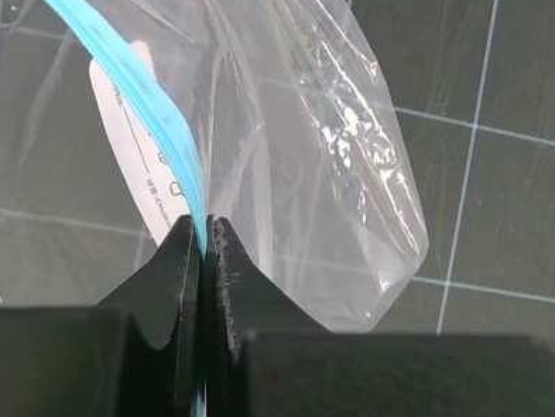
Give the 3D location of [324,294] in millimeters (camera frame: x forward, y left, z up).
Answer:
(362, -28, -54)

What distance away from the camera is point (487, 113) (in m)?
0.394

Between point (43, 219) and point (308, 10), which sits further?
point (308, 10)

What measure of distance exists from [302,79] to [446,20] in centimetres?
11.5

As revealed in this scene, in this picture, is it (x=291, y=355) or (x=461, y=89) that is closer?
(x=291, y=355)

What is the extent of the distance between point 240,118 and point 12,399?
0.994ft

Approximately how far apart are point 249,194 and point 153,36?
107 mm

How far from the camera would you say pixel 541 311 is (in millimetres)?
418

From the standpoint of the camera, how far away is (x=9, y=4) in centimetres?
30.1

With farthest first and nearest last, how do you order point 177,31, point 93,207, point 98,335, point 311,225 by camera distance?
point 311,225 → point 93,207 → point 177,31 → point 98,335

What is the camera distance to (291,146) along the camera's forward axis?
0.343m

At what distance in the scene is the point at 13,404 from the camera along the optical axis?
0.030 metres

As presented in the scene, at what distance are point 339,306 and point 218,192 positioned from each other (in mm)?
112

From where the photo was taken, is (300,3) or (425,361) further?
(300,3)

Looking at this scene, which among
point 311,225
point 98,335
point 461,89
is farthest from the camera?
point 461,89

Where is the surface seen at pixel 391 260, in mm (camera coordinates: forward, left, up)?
(376, -73, -33)

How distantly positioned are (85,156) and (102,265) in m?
0.067

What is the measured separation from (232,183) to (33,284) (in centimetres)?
13.3

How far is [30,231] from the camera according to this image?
31.5cm

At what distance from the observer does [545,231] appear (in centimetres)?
41.4

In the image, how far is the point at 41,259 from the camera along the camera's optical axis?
319 millimetres

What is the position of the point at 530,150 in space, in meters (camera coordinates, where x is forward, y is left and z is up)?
(0.405, -0.175, 0.041)

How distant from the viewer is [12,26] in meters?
0.302
